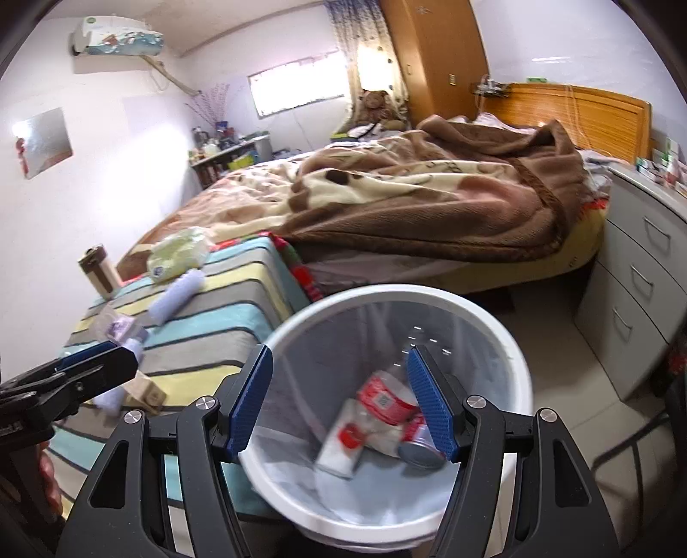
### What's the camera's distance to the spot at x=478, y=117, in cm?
It's 124.7 cm away.

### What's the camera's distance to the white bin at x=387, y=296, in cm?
It's 27.6 cm away.

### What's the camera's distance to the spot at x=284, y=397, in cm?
It's 25.1 cm away.

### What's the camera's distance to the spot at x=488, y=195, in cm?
It's 54.0 cm away.

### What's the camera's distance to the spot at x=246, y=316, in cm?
It's 30.9 cm away.

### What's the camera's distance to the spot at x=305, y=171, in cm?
It's 87.0 cm away.

